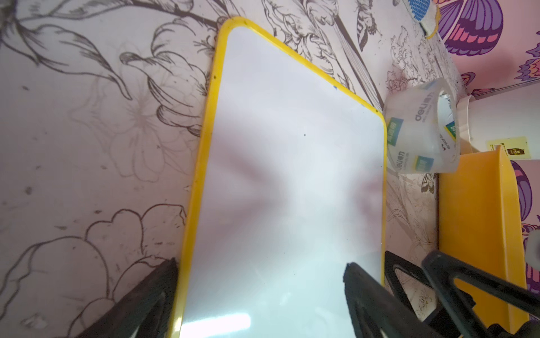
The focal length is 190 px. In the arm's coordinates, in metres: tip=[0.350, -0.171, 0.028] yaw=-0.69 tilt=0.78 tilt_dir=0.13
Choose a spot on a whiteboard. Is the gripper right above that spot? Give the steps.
Whiteboard: pixel (285, 216)
Spot straight below the gripper: (241, 258)
Error right in the image ≈ 0.034 m
Error up in the image ≈ 0.020 m
Image right, in the arm's axes = (cos(yaw), sin(yaw)) = (cos(-0.69), sin(-0.69)) = (0.771, -0.637)
Image up, in the arm's axes = (-sin(yaw), cos(yaw)) = (0.637, 0.771)
Move = error right * image right + error up * image up = 0.034 * (0.771, -0.637) + 0.020 * (0.637, 0.771) = (0.039, -0.006) m
New position = tip + move = (0.350, -0.171) + (0.039, -0.006) = (0.389, -0.177) m
Distance to move = sqrt(0.039^2 + (-0.006)^2) = 0.039 m
Lined up (within 0.02 m)? 0.039 >= 0.02, so no
